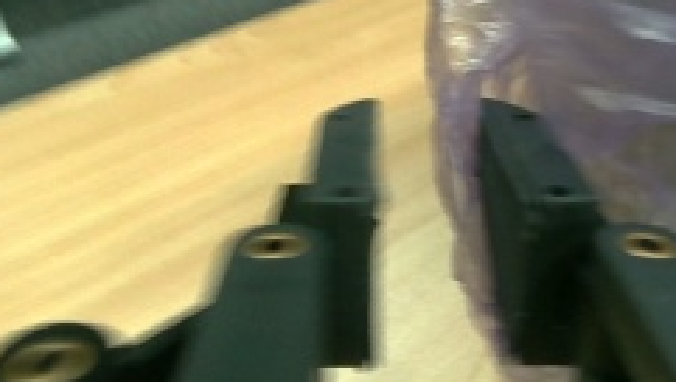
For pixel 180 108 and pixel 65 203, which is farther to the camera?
pixel 180 108

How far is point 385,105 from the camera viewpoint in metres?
0.330

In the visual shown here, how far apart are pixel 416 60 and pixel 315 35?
0.218ft

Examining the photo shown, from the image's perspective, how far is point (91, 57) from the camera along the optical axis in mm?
1445

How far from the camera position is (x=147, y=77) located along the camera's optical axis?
34.6 cm

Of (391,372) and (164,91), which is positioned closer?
(391,372)

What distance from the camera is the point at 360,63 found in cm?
35.6

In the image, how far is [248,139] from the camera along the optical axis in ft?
1.017

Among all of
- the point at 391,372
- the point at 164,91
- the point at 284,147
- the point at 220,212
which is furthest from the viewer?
the point at 164,91

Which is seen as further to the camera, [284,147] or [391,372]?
[284,147]

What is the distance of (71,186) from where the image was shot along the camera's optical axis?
0.945 feet

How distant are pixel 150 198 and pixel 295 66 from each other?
0.395 ft

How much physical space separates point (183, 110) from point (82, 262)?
0.100 meters

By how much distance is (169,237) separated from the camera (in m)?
0.267

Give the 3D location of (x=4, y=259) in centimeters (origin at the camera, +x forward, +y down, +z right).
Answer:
(26.0, 2.8, -13.6)

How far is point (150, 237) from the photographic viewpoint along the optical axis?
0.876ft

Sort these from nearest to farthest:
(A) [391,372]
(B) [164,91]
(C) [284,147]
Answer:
(A) [391,372], (C) [284,147], (B) [164,91]

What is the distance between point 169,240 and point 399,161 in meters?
0.113

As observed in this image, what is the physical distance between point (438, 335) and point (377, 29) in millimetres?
217

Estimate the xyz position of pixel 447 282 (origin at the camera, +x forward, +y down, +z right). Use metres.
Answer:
(0.248, 0.037, 0.045)

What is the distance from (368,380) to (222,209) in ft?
0.338

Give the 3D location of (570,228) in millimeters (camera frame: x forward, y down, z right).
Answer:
(77, 5, 30)

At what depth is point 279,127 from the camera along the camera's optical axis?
1.036ft
